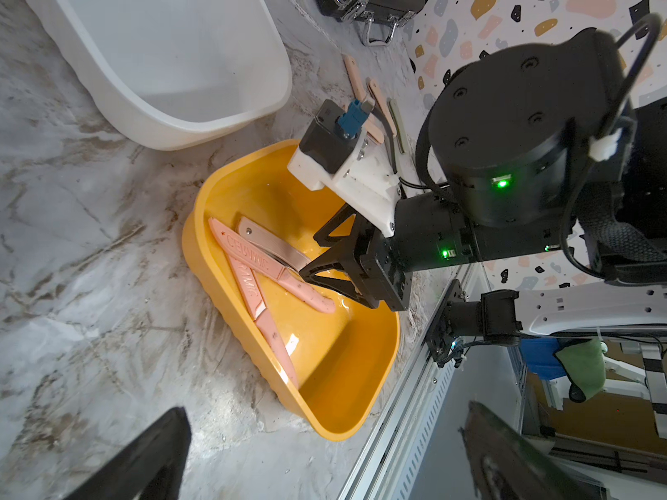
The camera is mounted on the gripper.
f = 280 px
Q: Fingertips: closer than 40 centimetres to the white tub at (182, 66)?
A: Yes.
Q: Fingertips: closer than 60 centimetres to the yellow tray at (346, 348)?
A: Yes.
